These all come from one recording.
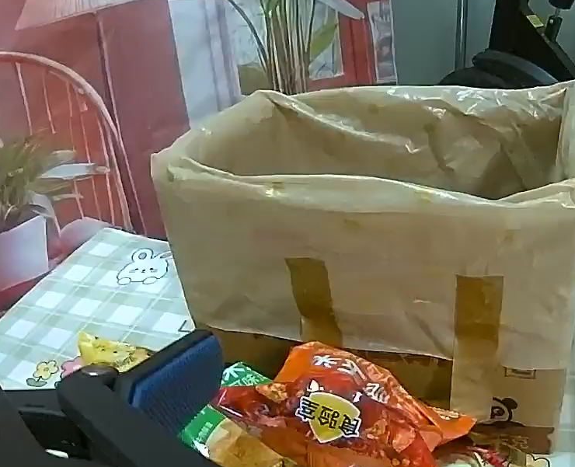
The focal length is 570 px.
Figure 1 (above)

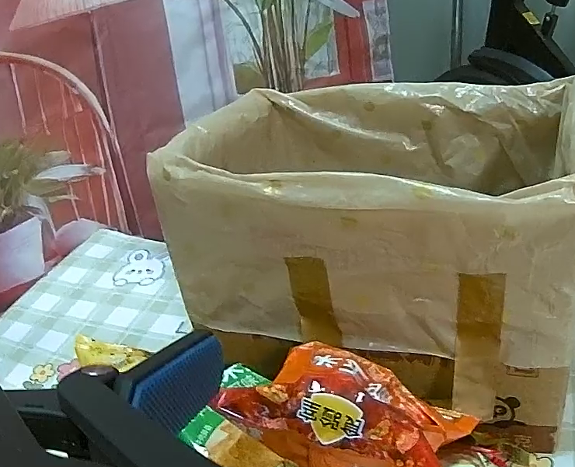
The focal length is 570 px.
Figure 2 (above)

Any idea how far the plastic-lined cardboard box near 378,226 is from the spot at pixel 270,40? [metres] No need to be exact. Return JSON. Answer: {"answer_m": 0.65}
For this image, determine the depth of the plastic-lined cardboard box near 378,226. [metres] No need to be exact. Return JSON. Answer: {"answer_m": 0.34}
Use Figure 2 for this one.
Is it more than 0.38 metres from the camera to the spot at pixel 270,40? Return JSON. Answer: {"answer": true}
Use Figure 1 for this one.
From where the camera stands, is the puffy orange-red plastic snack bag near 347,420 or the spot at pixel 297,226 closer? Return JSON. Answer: {"answer": "puffy orange-red plastic snack bag near 347,420"}
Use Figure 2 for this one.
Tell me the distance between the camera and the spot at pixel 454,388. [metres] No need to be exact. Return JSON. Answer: {"answer_m": 0.39}
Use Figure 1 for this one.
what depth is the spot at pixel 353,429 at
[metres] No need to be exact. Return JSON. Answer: {"answer_m": 0.29}
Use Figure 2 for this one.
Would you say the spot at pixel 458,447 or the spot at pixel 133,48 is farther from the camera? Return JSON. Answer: {"answer": "spot at pixel 133,48"}
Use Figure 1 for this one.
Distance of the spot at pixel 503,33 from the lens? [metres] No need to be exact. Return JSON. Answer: {"answer_m": 1.12}
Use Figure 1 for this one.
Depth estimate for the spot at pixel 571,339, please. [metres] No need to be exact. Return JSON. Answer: {"answer_m": 0.34}
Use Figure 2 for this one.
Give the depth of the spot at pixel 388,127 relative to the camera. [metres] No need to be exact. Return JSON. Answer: {"answer_m": 0.53}
